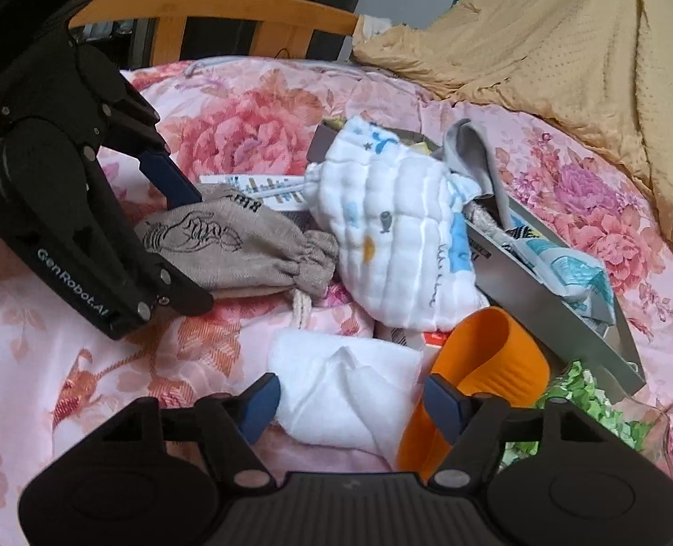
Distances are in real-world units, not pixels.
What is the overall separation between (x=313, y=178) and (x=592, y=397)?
0.797 ft

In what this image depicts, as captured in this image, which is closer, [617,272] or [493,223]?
[493,223]

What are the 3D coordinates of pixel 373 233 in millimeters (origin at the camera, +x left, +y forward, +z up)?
(-20, 188, 22)

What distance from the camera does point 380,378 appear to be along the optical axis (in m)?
0.16

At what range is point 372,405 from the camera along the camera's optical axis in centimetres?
15.9

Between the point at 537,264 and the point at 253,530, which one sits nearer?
the point at 253,530

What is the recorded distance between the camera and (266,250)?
0.19 meters

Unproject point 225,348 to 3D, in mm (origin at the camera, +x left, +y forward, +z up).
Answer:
(57, 164, -38)

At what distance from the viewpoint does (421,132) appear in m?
0.47

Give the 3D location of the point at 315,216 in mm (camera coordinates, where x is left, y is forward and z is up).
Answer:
(13, 215, 36)

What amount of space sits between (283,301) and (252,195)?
89mm

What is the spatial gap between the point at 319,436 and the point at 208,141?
247 millimetres

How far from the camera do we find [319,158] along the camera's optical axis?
0.938 feet

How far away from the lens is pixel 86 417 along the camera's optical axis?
111 millimetres

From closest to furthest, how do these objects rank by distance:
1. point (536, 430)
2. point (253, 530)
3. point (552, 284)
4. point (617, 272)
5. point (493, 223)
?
point (253, 530), point (536, 430), point (552, 284), point (493, 223), point (617, 272)

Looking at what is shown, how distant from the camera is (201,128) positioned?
0.26 metres

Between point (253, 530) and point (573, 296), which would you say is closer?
point (253, 530)

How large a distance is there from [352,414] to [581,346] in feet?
0.57

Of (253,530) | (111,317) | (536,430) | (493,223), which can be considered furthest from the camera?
(493,223)

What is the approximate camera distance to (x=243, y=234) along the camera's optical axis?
18.4 cm

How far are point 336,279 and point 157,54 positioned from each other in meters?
0.47

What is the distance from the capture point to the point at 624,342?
0.808ft

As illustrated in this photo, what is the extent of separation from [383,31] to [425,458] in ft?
2.58
